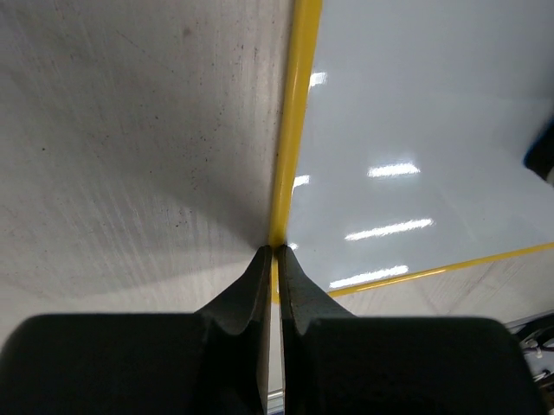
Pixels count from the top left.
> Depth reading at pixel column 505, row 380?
The distance from the camera to pixel column 505, row 380 is 2.9cm.
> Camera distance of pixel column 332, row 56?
From where the picture was taken, pixel column 332, row 56 is about 9.7cm away.
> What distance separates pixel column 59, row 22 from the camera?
Seen from the camera, pixel column 59, row 22 lies at a depth of 7.4cm.
